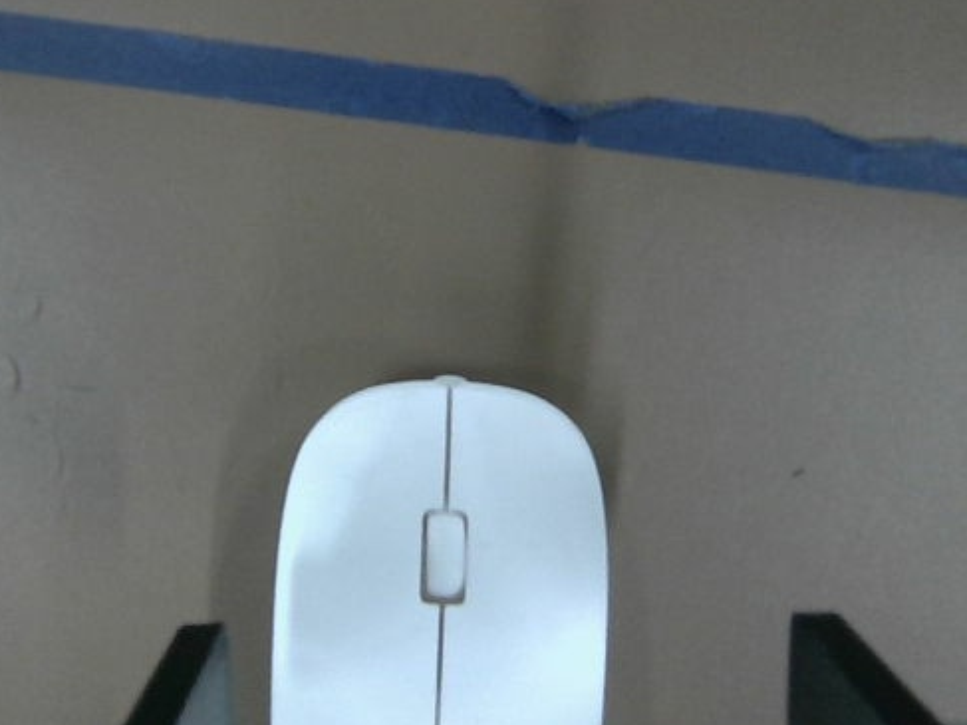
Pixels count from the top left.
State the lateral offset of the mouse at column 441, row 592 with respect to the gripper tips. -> left by 0.4 in
